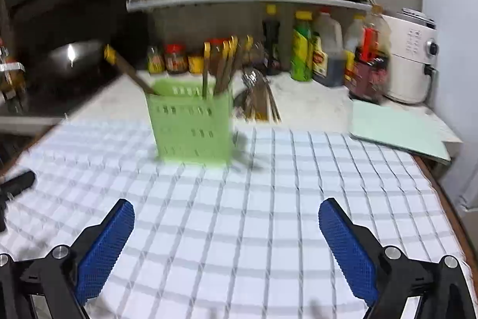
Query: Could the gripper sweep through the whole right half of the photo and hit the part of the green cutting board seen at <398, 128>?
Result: yes
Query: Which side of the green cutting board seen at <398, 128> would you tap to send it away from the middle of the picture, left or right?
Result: left
